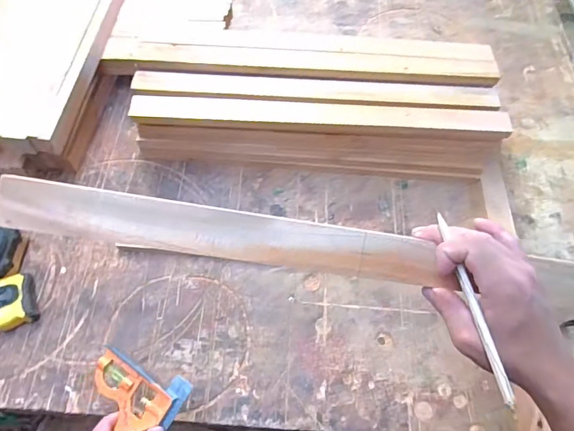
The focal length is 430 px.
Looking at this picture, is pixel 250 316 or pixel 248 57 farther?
pixel 248 57

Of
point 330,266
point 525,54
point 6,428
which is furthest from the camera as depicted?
point 6,428

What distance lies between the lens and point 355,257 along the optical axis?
37.3 centimetres

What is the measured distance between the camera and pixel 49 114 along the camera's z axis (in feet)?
2.21

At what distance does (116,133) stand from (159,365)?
0.44 meters

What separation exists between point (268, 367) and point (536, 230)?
0.51m

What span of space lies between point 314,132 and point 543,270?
1.437 ft

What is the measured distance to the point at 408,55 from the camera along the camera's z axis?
737mm

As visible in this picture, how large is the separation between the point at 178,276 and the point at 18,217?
36.0 cm

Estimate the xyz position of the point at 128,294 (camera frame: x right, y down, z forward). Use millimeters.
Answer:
(-244, 121, 662)

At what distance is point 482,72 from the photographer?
2.318ft

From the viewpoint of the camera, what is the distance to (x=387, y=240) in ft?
1.24

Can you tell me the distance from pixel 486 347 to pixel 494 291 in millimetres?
43

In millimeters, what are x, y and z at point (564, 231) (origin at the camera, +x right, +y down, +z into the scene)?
(479, 27, 752)

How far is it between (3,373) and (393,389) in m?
0.55

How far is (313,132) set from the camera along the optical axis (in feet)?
2.43

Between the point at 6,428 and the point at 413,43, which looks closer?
the point at 413,43

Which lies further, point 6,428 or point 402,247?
point 6,428

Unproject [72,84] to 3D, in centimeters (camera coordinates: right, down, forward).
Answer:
(-36.2, -22.2, 71.3)

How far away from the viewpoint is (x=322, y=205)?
74.6cm

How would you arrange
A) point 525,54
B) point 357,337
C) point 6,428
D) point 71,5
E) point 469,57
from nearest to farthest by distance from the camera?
point 357,337 → point 469,57 → point 71,5 → point 525,54 → point 6,428

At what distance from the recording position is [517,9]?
103.2cm

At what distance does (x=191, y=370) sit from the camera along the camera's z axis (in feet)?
2.01
